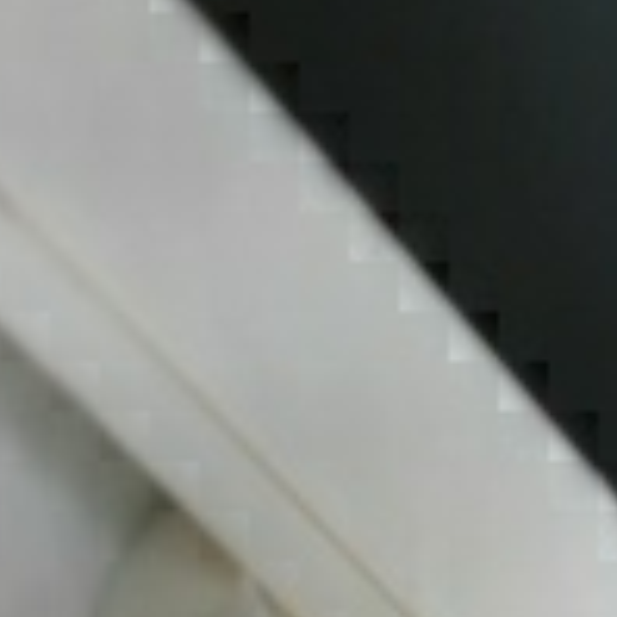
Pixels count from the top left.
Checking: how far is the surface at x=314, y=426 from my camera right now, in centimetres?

The surface at x=314, y=426 is at a depth of 11.2 centimetres.

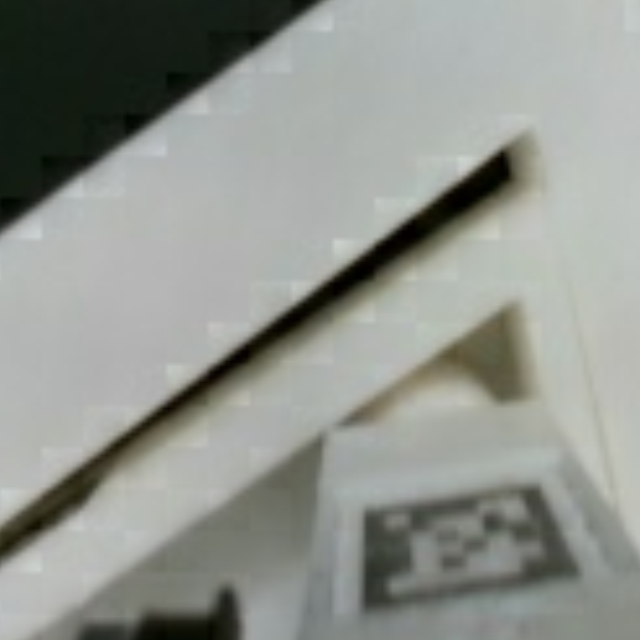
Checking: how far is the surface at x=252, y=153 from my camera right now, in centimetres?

The surface at x=252, y=153 is at a depth of 10.9 centimetres.

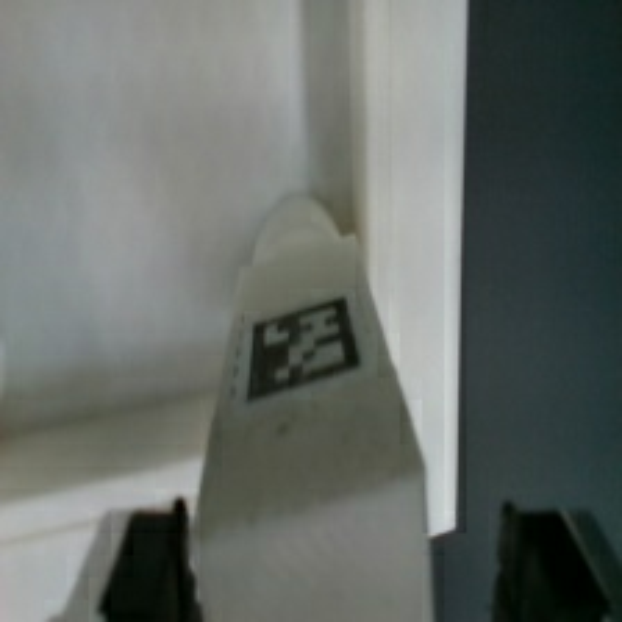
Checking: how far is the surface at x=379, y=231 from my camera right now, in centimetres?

The surface at x=379, y=231 is at a depth of 12.0 centimetres.

